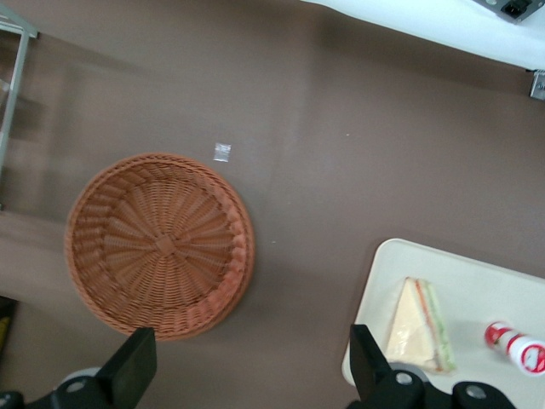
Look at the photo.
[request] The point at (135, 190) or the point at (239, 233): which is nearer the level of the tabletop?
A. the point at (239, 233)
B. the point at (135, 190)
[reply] B.
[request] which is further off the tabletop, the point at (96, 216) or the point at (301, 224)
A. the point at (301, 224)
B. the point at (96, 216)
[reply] B.
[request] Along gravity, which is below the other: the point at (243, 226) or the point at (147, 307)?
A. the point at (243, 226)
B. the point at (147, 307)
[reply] B.
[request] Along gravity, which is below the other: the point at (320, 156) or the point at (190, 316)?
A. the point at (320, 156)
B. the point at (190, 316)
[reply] A.
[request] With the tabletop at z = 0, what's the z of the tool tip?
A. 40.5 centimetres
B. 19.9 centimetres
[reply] A.
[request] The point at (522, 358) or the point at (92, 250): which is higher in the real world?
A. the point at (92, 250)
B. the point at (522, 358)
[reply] B.
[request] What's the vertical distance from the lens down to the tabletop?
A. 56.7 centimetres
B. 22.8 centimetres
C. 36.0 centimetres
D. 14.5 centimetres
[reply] A.
